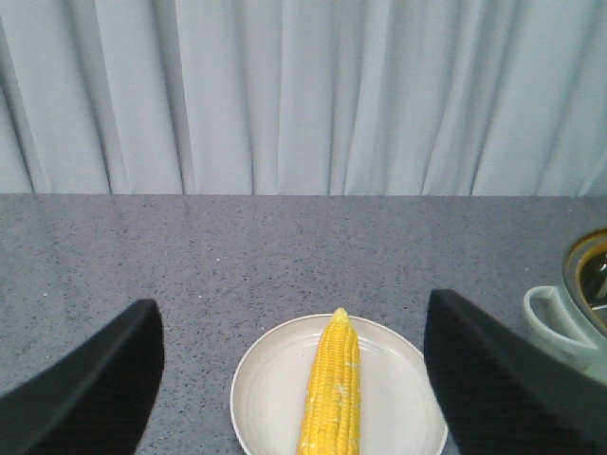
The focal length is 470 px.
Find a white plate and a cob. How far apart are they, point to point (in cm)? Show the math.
White plate: pixel (401, 416), depth ≈ 43.2 cm
Cob: pixel (332, 414), depth ≈ 38.7 cm
Difference in the image plane ≈ 7.0 cm
Depth difference = 43.2 − 38.7 = 4.5 cm
Total distance = √(difference in the image plane² + depth difference²) = √(7.0² + 4.5²) = 8.3 cm
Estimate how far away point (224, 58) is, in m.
0.67
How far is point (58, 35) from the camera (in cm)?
64.9
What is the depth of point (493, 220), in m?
0.72
